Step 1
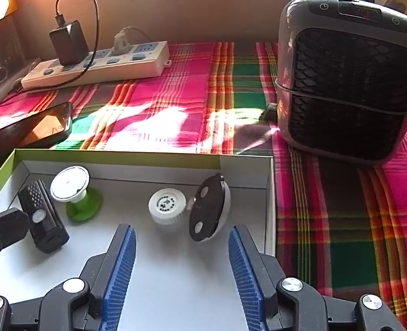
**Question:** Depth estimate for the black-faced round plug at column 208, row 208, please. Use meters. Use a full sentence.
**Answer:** The z-distance from the camera to the black-faced round plug at column 208, row 208 is 0.177 metres.

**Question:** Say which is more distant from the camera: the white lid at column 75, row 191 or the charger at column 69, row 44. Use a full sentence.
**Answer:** Of the white lid at column 75, row 191 and the charger at column 69, row 44, the one farther from the camera is the charger.

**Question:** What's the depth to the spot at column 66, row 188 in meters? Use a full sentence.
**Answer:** The camera is separated from the spot at column 66, row 188 by 0.190 metres.

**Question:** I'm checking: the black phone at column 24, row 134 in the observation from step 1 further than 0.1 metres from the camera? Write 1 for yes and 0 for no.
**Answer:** 1

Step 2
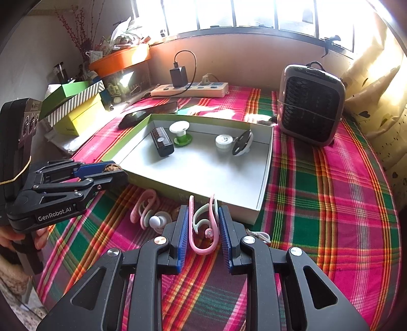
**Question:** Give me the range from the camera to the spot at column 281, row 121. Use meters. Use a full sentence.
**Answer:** The estimated depth of the spot at column 281, row 121 from the camera is 0.243 metres.

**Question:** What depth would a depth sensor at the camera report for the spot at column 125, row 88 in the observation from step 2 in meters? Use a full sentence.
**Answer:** The spot at column 125, row 88 in the observation from step 2 appears at a camera distance of 0.506 metres.

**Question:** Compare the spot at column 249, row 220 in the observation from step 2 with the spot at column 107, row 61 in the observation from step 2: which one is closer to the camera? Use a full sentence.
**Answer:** In the comparison between the spot at column 249, row 220 in the observation from step 2 and the spot at column 107, row 61 in the observation from step 2, the closer to the camera is the spot at column 249, row 220 in the observation from step 2.

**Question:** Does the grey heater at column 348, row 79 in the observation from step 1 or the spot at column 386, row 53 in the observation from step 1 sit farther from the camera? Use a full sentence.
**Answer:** As for the grey heater at column 348, row 79 in the observation from step 1 and the spot at column 386, row 53 in the observation from step 1, the farther away is the grey heater at column 348, row 79 in the observation from step 1.

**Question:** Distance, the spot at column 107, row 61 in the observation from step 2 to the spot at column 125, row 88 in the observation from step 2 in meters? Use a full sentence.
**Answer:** Measured point to point, the spot at column 107, row 61 in the observation from step 2 and the spot at column 125, row 88 in the observation from step 2 are 0.142 metres apart.

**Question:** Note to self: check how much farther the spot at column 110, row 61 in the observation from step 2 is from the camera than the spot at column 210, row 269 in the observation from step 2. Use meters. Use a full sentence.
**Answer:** The extra depth of the spot at column 110, row 61 in the observation from step 2 over the spot at column 210, row 269 in the observation from step 2 is 0.259 metres.

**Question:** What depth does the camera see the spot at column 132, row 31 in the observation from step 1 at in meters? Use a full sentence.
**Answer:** From the lens, the spot at column 132, row 31 in the observation from step 1 is about 0.405 metres away.

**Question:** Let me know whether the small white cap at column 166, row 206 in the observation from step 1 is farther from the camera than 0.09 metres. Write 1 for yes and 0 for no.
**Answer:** 1

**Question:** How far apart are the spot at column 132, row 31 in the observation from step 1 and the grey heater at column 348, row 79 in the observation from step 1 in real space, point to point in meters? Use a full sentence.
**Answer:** The segment joining the spot at column 132, row 31 in the observation from step 1 and the grey heater at column 348, row 79 in the observation from step 1 has a length of 0.357 metres.

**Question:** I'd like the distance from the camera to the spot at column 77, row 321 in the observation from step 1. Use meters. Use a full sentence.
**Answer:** The estimated depth of the spot at column 77, row 321 in the observation from step 1 from the camera is 0.064 metres.

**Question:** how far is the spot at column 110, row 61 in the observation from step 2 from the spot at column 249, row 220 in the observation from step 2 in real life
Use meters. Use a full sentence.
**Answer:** The distance of the spot at column 249, row 220 in the observation from step 2 from the spot at column 110, row 61 in the observation from step 2 is about 0.642 metres.

